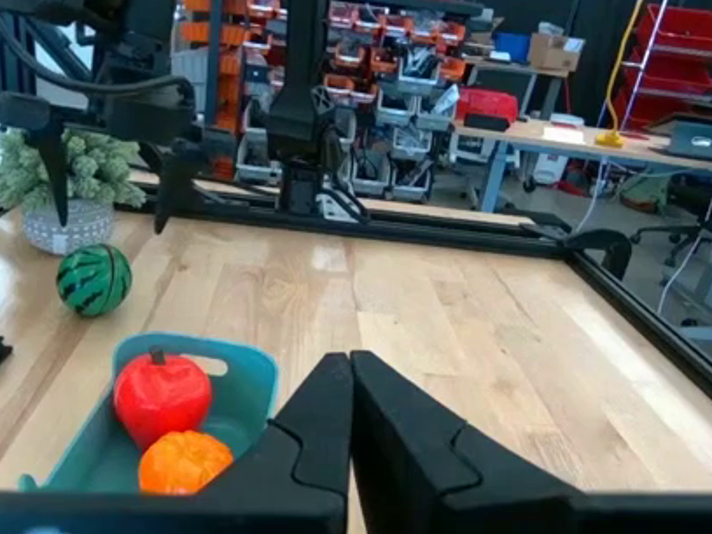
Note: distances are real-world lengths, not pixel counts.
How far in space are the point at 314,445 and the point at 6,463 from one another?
13.15 inches

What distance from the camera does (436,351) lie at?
0.53 meters

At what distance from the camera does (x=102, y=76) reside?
1.324 feet

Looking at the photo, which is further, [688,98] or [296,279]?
[688,98]

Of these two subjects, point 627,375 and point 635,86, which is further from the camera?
point 635,86

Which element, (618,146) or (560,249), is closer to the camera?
(560,249)

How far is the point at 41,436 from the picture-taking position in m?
0.34

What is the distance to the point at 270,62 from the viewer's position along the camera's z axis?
2.36 metres

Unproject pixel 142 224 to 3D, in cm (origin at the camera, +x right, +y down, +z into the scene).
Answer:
(-27.2, -5.3, 68.9)

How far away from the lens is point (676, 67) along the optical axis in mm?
3832

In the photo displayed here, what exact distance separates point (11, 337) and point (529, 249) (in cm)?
64.5

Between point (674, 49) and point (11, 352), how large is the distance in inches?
169.06

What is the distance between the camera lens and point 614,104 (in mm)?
3993

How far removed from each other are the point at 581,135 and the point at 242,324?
2.48m

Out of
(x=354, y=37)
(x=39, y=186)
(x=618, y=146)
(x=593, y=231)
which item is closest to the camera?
(x=39, y=186)

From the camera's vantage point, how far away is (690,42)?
12.508ft

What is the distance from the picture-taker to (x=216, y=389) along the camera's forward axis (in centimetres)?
37.6

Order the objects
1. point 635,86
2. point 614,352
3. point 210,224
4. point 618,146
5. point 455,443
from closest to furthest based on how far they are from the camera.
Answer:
point 455,443
point 614,352
point 210,224
point 618,146
point 635,86

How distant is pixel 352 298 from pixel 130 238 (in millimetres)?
275

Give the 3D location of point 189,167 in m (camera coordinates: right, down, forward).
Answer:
(-0.144, -0.086, 0.473)

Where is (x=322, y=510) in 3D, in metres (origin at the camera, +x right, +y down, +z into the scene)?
(-0.002, 0.015, 0.034)

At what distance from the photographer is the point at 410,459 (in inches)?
2.59

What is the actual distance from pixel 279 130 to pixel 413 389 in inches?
25.49
